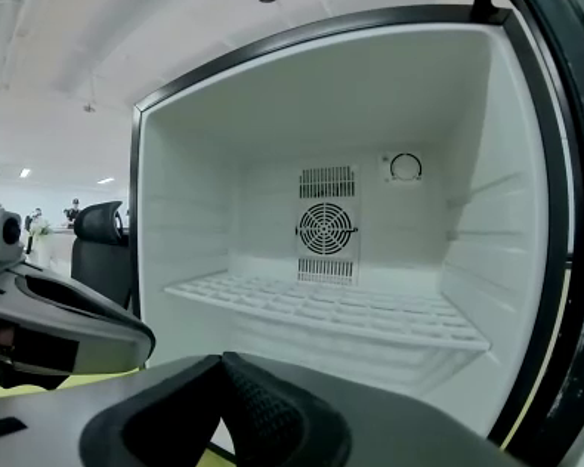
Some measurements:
1. Compute the depth of the spot at [320, 167] in camera coordinates.
A) 64.9 centimetres B) 36.4 centimetres
B)
2. The spot at [216, 287] is how far from the camera?
A) 17.3 centimetres B) 29.0 centimetres
B)
3. In this picture, how far from the camera is the round fan grille at [327, 228]?
A) 75.9 centimetres B) 36.1 centimetres
B)
